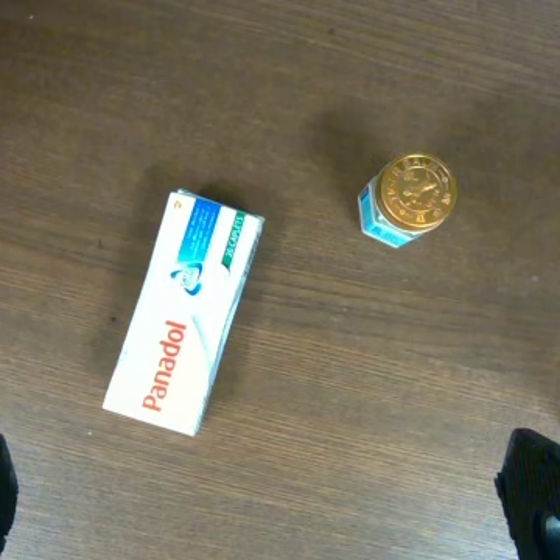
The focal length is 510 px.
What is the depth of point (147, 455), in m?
0.28
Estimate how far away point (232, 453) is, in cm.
28.6
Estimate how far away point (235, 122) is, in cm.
30.6
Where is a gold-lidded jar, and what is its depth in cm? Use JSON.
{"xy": [408, 196], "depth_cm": 25.3}
